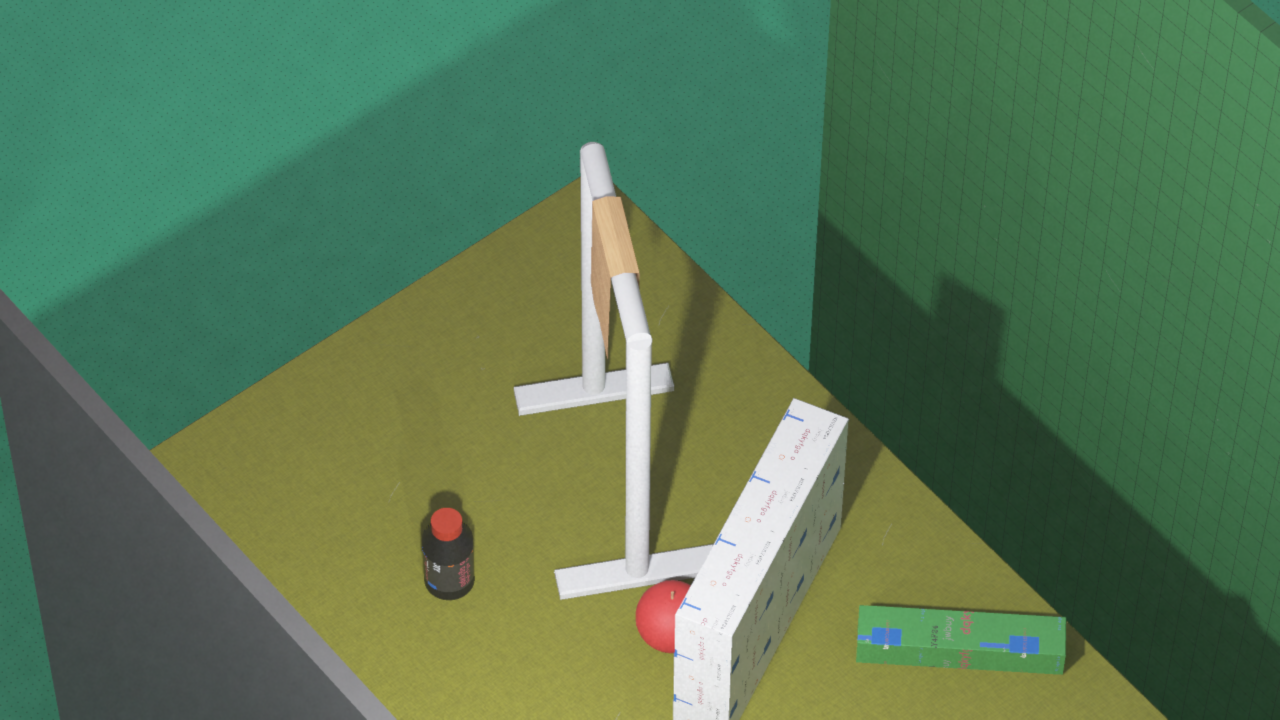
Q1. what is distance of the bottle near <448, 556> to the camera
[A] 6.46 m
[B] 4.45 m
A1. [B] 4.45 m

Q2. Estimate the camera's range to the box near <961, 639>.
[A] 11.90 m
[B] 7.27 m
[C] 19.47 m
[D] 4.44 m
A2. [D] 4.44 m

Q3. Determine whether the surface at <810, 517> or the surface at <605, 139> is closer to the camera.
[A] the surface at <810, 517>
[B] the surface at <605, 139>
A3. [A] the surface at <810, 517>

